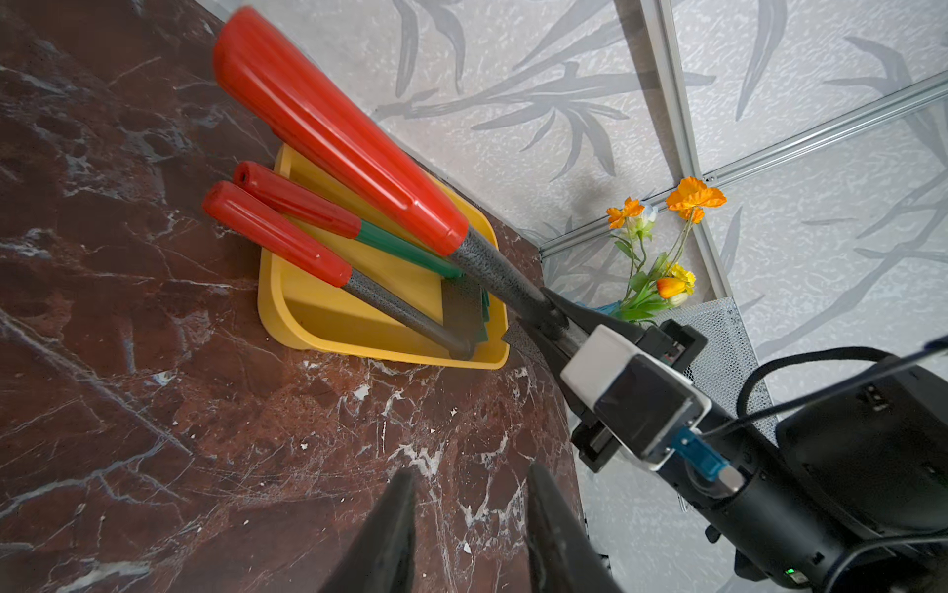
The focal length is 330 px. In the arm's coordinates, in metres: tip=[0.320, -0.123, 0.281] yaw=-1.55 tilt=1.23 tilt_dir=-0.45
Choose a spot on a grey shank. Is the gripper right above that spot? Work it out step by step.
Grey shank: pixel (392, 306)
Where the gripper would land: (179, 495)
Gap right in the picture ≈ 0.106 m
Gap up in the picture ≈ 0.163 m
Picture right, in the arm's axes = (cos(yaw), sin(yaw)) = (cos(-1.55), sin(-1.55)) = (0.021, -1.000)
Picture up, in the arm's axes = (-sin(yaw), cos(yaw)) = (1.000, 0.021)
Move = gap right * picture right + gap up * picture up = 0.106 * (0.021, -1.000) + 0.163 * (1.000, 0.021) = (0.165, -0.103) m
Goal = tip + move = (0.320, -0.123) + (0.165, -0.103) = (0.485, -0.226) m
Distance to move = sqrt(0.165^2 + (-0.103)^2) = 0.195 m
Lined up (within 0.02 m)? 0.195 >= 0.02, so no
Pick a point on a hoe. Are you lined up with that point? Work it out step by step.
Hoe: pixel (333, 128)
Where the gripper would land: (179, 495)
Gap right in the picture ≈ -0.056 m (measured in the arm's xy plane; from this camera angle, the point appears right of the landing spot)
Gap up in the picture ≈ 0.106 m
Picture right, in the arm's axes = (cos(yaw), sin(yaw)) = (cos(-1.55), sin(-1.55)) = (0.021, -1.000)
Picture up, in the arm's axes = (-sin(yaw), cos(yaw)) = (1.000, 0.021)
Move = gap right * picture right + gap up * picture up = -0.056 * (0.021, -1.000) + 0.106 * (1.000, 0.021) = (0.105, 0.058) m
Goal = tip + move = (0.320, -0.123) + (0.105, 0.058) = (0.425, -0.065) m
Distance to move = sqrt(0.105^2 + 0.058^2) = 0.120 m
Lined up (within 0.02 m)? 0.120 >= 0.02, so no
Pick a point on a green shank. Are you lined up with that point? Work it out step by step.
Green shank: pixel (297, 198)
Where the gripper would land: (179, 495)
Gap right in the picture ≈ -0.018 m (measured in the arm's xy plane; from this camera angle, the point appears right of the landing spot)
Gap up in the picture ≈ 0.194 m
Picture right, in the arm's axes = (cos(yaw), sin(yaw)) = (cos(-1.55), sin(-1.55)) = (0.021, -1.000)
Picture up, in the arm's axes = (-sin(yaw), cos(yaw)) = (1.000, 0.021)
Move = gap right * picture right + gap up * picture up = -0.018 * (0.021, -1.000) + 0.194 * (1.000, 0.021) = (0.194, 0.022) m
Goal = tip + move = (0.320, -0.123) + (0.194, 0.022) = (0.514, -0.101) m
Distance to move = sqrt(0.194^2 + 0.022^2) = 0.195 m
Lined up (within 0.02 m)? 0.195 >= 0.02, so no
